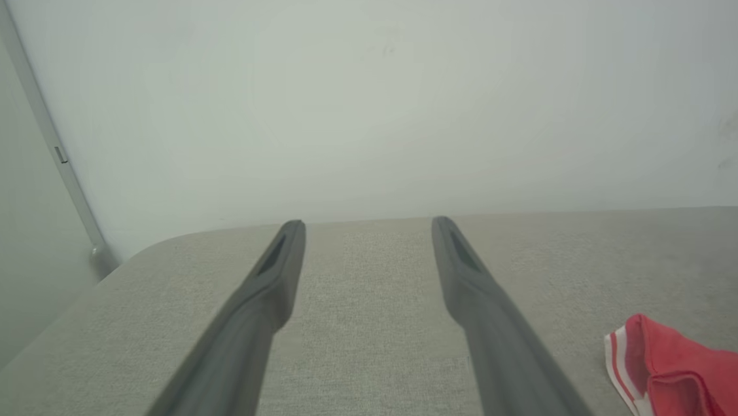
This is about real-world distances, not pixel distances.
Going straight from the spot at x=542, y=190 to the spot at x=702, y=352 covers 51.3 cm.
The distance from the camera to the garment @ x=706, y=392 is 16.3 cm.
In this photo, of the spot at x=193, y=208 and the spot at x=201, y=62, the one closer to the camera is the spot at x=201, y=62.
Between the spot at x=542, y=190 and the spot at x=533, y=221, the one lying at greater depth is the spot at x=542, y=190.
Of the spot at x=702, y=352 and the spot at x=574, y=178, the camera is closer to the spot at x=702, y=352.
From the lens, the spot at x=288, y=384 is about 24.9 cm away.
